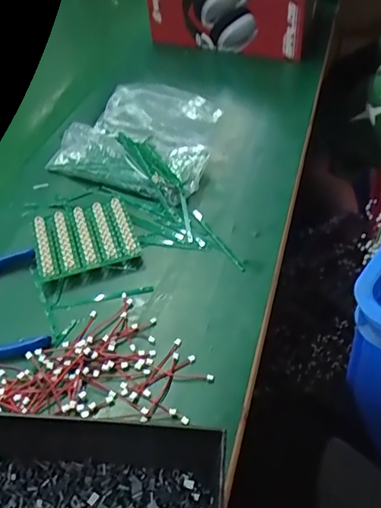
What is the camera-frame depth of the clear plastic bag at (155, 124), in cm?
53.4
